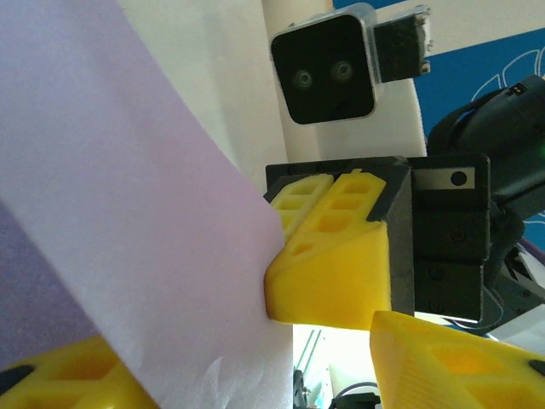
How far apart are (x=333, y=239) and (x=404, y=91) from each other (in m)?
0.094

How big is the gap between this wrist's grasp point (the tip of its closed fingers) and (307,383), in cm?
61.9

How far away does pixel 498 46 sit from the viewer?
1.929 feet

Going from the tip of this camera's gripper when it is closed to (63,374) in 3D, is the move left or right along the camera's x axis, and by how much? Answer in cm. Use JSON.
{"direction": "left", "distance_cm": 4.1}

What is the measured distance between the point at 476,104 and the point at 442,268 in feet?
0.392

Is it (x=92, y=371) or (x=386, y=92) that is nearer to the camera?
(x=92, y=371)

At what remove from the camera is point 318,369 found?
0.709 metres

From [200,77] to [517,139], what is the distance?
324mm

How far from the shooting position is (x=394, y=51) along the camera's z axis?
134 mm

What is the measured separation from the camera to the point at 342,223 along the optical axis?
10.3 centimetres

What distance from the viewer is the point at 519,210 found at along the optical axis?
0.200 m

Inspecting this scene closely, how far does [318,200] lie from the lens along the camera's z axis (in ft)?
0.388

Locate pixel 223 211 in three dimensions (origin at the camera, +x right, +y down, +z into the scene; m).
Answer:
(-0.011, 0.002, 0.074)

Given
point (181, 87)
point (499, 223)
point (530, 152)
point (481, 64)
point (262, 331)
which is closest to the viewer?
point (262, 331)

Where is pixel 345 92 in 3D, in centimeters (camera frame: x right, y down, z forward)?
(3.1, -4.8, 14.4)

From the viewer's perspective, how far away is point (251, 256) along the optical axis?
0.272 feet

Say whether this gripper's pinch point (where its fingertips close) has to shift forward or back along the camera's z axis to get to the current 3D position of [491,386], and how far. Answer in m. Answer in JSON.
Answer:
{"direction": "back", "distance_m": 0.037}

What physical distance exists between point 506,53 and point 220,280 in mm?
723

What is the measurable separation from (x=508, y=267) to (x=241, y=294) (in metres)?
0.225

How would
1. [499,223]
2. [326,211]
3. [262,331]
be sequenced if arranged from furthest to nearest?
1. [499,223]
2. [326,211]
3. [262,331]

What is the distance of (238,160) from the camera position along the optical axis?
1.517 feet

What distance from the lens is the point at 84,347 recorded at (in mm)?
71

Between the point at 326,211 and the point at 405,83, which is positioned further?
the point at 405,83

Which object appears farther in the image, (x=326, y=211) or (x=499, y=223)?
(x=499, y=223)

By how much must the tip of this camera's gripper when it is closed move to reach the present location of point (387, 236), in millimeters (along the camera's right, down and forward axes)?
(31, -26, 2)

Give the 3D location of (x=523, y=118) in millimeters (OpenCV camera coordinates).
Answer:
(131, -45, 174)

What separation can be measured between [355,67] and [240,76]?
399 mm
